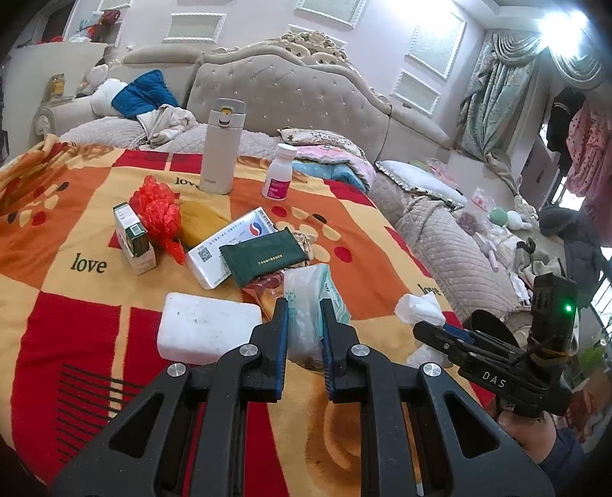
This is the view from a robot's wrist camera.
Suppose a fan blew on the white foam block at (209, 328) from the side that faces the centre of the picture. Which way would it get pushed, right or left?
Answer: left
If depth is the z coordinate along the optical axis, pointing away from the lens, is the depth of the dark green pouch at (264, 260) higher than that of the pill bottle at (281, 171)?
Answer: no
If they were matching objects, which would take up more pixels in this wrist-camera shot, the white foam block at (209, 328) or the tall flask at (222, 145)?
Answer: the white foam block
Would the pill bottle at (281, 171) need a longer hook than the dark green pouch at (264, 260) to pull it in to the camera?
Answer: yes
